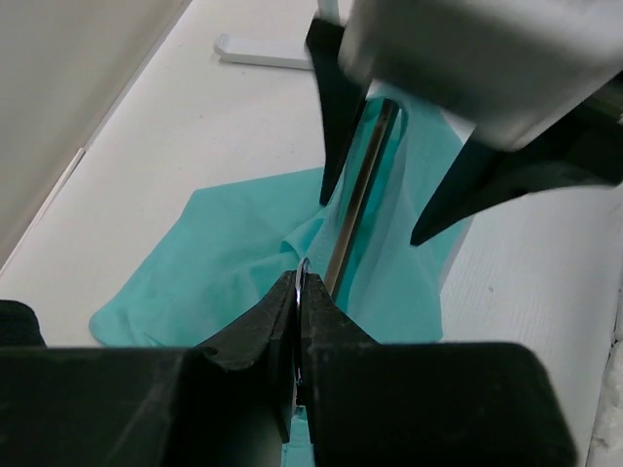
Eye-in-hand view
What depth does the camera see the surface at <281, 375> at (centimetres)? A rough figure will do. roughly 9 centimetres
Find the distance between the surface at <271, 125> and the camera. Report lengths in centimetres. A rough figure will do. roughly 52 centimetres
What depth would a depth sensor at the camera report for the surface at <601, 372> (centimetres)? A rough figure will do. roughly 35 centimetres
